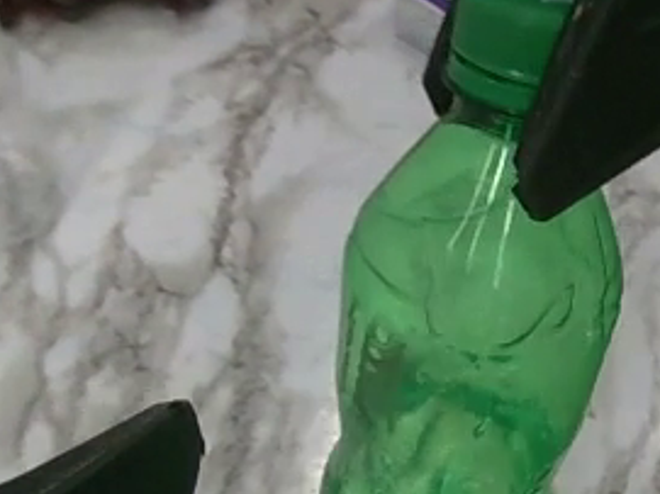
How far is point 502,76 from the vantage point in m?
0.17

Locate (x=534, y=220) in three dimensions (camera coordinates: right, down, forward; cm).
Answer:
(3.9, -0.5, 18.1)

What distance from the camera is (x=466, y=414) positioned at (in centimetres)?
19.9

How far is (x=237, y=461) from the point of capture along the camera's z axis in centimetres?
42.9

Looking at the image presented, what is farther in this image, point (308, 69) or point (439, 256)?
point (308, 69)

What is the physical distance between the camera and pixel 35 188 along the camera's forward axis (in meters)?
0.49

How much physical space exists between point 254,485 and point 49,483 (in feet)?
1.04

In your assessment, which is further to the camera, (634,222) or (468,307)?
(634,222)

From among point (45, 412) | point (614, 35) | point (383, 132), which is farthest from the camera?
point (383, 132)

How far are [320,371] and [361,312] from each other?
0.25m

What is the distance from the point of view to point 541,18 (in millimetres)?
169

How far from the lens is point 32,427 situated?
0.44 m

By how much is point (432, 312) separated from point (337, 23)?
1.326ft

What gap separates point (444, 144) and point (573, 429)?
7.2 cm

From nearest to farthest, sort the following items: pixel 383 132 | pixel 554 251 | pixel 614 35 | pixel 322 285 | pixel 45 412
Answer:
pixel 614 35 < pixel 554 251 < pixel 45 412 < pixel 322 285 < pixel 383 132

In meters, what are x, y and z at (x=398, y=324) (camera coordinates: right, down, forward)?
(0.014, 0.016, 0.196)

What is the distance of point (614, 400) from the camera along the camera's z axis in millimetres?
444

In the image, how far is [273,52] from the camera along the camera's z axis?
55.5 cm

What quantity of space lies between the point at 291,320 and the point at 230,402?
0.164ft

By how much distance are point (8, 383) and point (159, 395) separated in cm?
6.5

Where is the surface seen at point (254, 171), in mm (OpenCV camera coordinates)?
(-37, -38, 512)

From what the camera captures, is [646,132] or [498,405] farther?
[498,405]

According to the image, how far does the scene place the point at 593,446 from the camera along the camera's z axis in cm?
43.2
